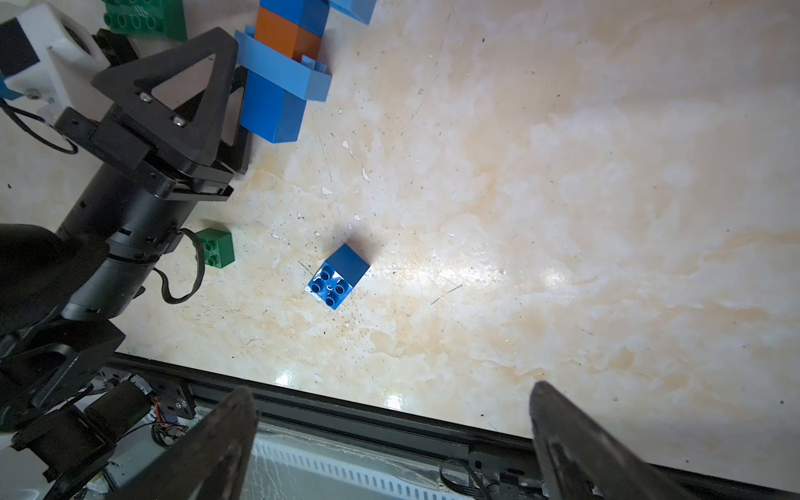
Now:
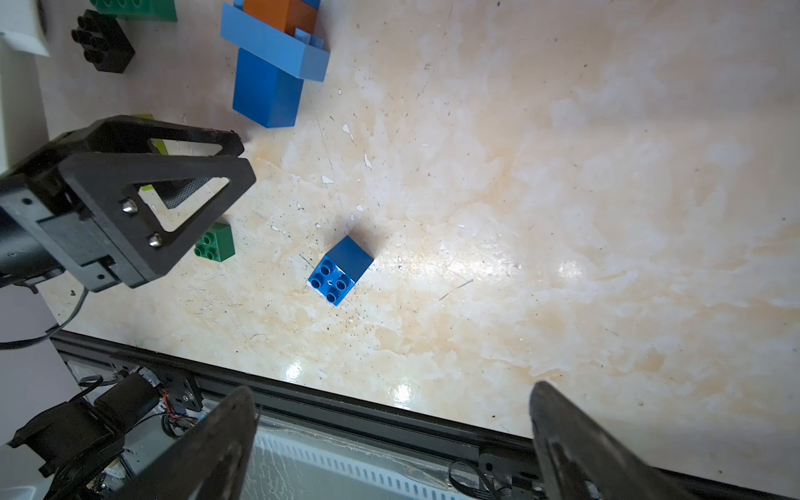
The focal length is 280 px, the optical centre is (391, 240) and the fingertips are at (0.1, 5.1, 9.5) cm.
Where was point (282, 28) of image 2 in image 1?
[290, 55]
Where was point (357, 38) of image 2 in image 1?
[357, 65]
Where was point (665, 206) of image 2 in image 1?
[629, 218]
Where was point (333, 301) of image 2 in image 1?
[332, 305]
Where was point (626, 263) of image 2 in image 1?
[598, 269]
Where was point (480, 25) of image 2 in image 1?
[467, 57]
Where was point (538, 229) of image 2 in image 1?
[520, 238]
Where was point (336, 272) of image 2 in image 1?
[335, 277]
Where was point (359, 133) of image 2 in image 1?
[358, 148]
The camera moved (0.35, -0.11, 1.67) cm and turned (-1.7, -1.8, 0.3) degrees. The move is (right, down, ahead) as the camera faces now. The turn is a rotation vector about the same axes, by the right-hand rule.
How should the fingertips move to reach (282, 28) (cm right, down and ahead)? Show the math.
In image 1: (290, 55)
Lens distortion: small
Corrected for the turn = (290, 55) rotated by (1.7, 1.8, -0.3) degrees = (297, 45)
Disparity in y = 45 - 28 = 17 px
Pixels from centre = 45 - 240 = -195 px
Depth = (focal length · move down - pixels from centre · move ahead) / disparity = (280 · (-0.11) - (-195) · 1.67) / 17 = (-30.8 - (-325.65)) / 17 = 294.85 / 17 = 17.3 cm
Right of the camera ≈ -6.7 cm
Down from the camera ≈ -12.2 cm
Offset = (right, down, depth) - fingertips = (-6.7, -12.2, 17.3) - (0.1, 5.1, 9.5) = (-6.8, -17.3, 7.8) cm
Would the fingertips close on that exact spot? no
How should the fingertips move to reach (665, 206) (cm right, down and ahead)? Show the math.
In image 1: (629, 218)
Lens distortion: small
Corrected for the turn = (629, 218) rotated by (1.7, 1.8, -0.3) degrees = (645, 208)
Disparity in x = 645 - 665 = -20 px
Pixels from centre = 645 - 391 = 254 px
Depth = (focal length · move right - pixels from centre · move ahead) / disparity = (280 · 0.35 - 254 · 1.67) / (-20) = (98 - 424.18) / (-20) = -326.18 / (-20) = 16.3 cm
Right of the camera = (x - centre x) · depth / focal length = (665 - 391) · 16.3 / 280 = 16.0 cm
Down from the camera = (y - centre y) · depth / focal length = (206 - 240) · 16.3 / 280 = -2.0 cm
Offset = (right, down, depth) - fingertips = (16.0, -2.0, 16.3) - (0.1, 5.1, 9.5) = (15.9, -7.1, 6.8) cm
Would the fingertips close on that exact spot? no
